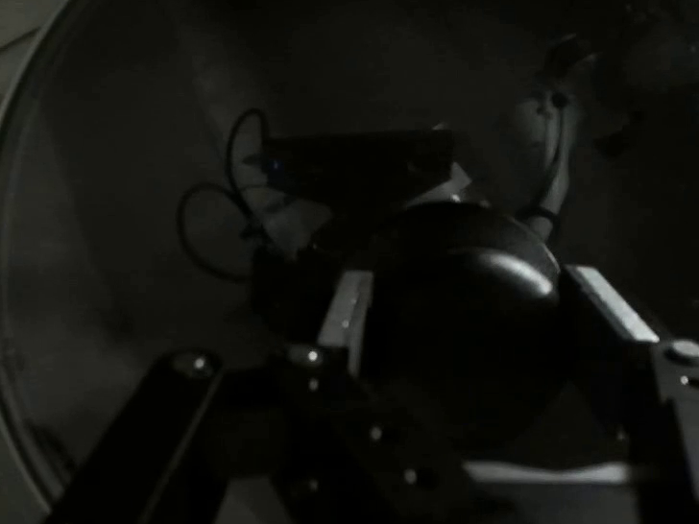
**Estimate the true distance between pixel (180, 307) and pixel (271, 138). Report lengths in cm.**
5.8 centimeters

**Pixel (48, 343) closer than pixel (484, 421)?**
no

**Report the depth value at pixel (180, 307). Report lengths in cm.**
21.4 centimeters

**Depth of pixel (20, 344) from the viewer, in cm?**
20.3 centimeters

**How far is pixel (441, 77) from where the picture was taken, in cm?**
20.3 centimeters

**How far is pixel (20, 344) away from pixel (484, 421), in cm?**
13.3 centimeters

